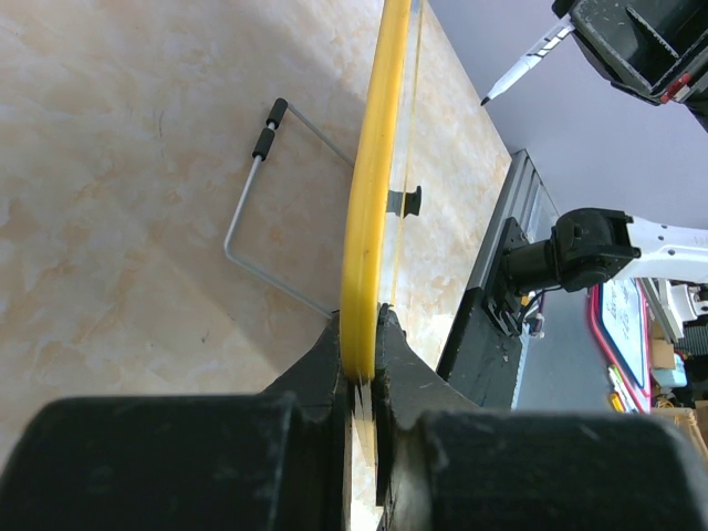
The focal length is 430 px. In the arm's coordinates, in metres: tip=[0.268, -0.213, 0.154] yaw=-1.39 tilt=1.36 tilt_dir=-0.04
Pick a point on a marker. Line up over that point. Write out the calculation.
Marker: pixel (564, 28)
Where the gripper would land: (192, 368)
Offset right in the image: about 0.117 m
Offset up in the image: about 0.195 m
Image right, in the arm's axes = (cos(yaw), sin(yaw)) = (cos(-1.39), sin(-1.39)) = (0.180, -0.984)
Image up, in the arm's axes = (-sin(yaw), cos(yaw)) = (0.984, 0.180)
Move = offset right * image right + offset up * image up = 0.117 * (0.180, -0.984) + 0.195 * (0.984, 0.180) = (0.213, -0.080) m
Goal = tip + move = (0.268, -0.213) + (0.213, -0.080) = (0.481, -0.293) m
Length of the move = sqrt(0.213^2 + (-0.080)^2) = 0.228 m
Already lined up (within 0.02 m)? 0.228 >= 0.02, so no
